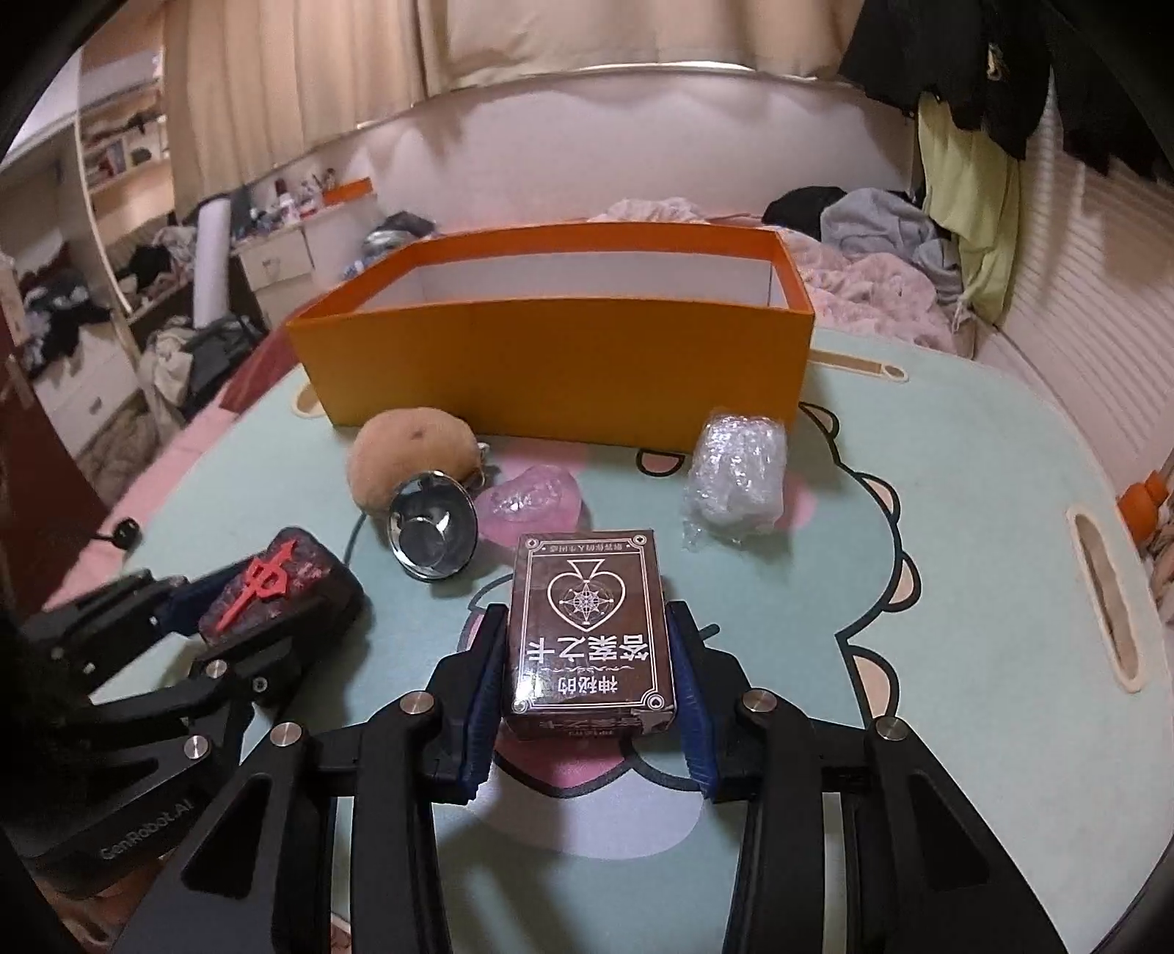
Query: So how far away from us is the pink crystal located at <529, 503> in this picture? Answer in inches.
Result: Estimated at 6.0 inches.
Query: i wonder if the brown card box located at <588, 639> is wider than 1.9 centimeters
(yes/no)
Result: Yes
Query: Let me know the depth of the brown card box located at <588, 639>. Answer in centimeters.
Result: Roughly 10.3 centimeters from the viewpoint.
